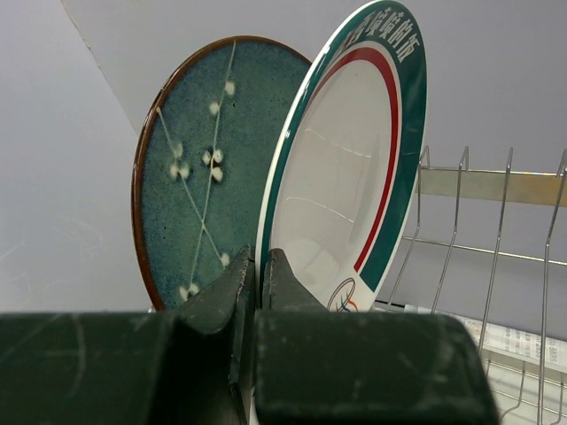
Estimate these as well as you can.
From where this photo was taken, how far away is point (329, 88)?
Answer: I'd say 17.6 cm.
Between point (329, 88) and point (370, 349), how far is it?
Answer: It comes to 16.5 cm.
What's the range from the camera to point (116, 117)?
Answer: Estimated at 60.5 cm.
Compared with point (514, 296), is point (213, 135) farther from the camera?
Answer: no
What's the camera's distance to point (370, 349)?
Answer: I'd estimate 3.2 cm.
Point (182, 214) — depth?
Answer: Looks like 17.1 cm.
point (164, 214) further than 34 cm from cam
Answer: no
